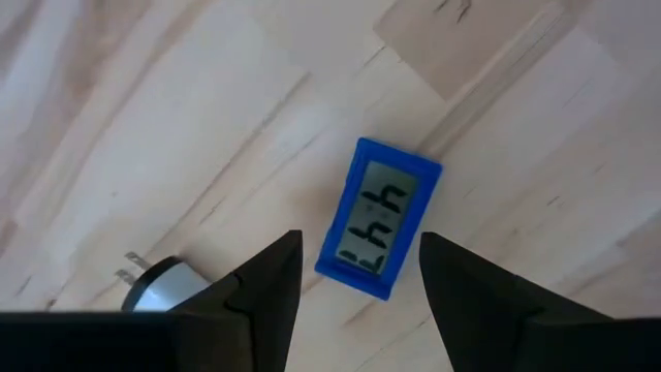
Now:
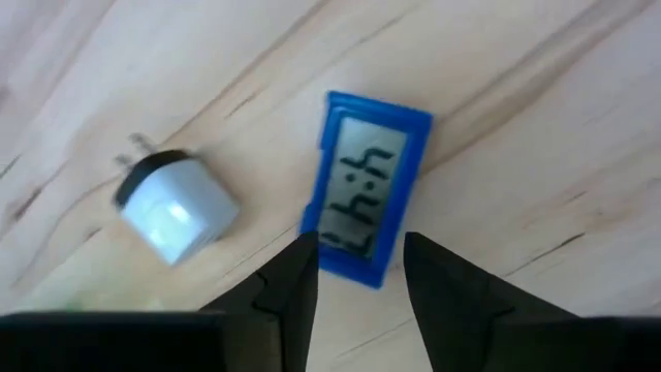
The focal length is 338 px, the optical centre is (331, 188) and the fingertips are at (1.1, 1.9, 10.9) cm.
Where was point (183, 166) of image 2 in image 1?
[174, 271]
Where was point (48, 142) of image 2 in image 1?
[54, 259]
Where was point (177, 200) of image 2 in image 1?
[172, 301]
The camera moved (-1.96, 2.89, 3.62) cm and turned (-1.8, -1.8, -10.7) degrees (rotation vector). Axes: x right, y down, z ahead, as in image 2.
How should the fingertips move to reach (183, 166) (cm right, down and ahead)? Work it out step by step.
Same point in image 1: (174, 271)
Lens distortion: small
Corrected for the turn = (174, 271) rotated by (1.8, 1.8, 10.7) degrees = (176, 230)
Parallax in y = 230 - 166 = 64 px
Pixels from centre = 230 - 188 = 42 px
Depth = (focal length * move down - pixels from centre * move ahead) / parallax = (338 * 2.89 - 42 * 3.62) / 64 = (976.82 - 152.04) / 64 = 824.78 / 64 = 12.9 cm
Right of the camera = (x - centre x) * depth / focal length = (183 - 331) * 12.9 / 338 = -5.6 cm
Down from the camera = (y - centre y) * depth / focal length = (166 - 188) * 12.9 / 338 = -0.8 cm
From the fingertips = (right, down, depth) - fingertips = (-5.6, -0.8, 12.9) - (1.1, 1.9, 10.9) = (-6.7, -2.7, 2.0) cm
Would the fingertips close on that exact spot? no
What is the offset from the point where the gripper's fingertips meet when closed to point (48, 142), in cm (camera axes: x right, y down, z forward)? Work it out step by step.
Same point in image 1: (54, 259)
Lens distortion: small
Corrected for the turn = (54, 259) rotated by (1.8, 1.8, 10.7) degrees = (65, 196)
Parallax in y = 196 - 142 = 54 px
Pixels from centre = 196 - 188 = 8 px
Depth = (focal length * move down - pixels from centre * move ahead) / parallax = (338 * 2.89 - 8 * 3.62) / 54 = (976.82 - 28.96) / 54 = 947.86 / 54 = 17.6 cm
Right of the camera ≈ -15.0 cm
Down from the camera ≈ -2.5 cm
From the fingertips = (right, down, depth) - fingertips = (-15.0, -2.5, 17.6) - (1.1, 1.9, 10.9) = (-16.1, -4.4, 6.7) cm
Would the fingertips close on that exact spot? no
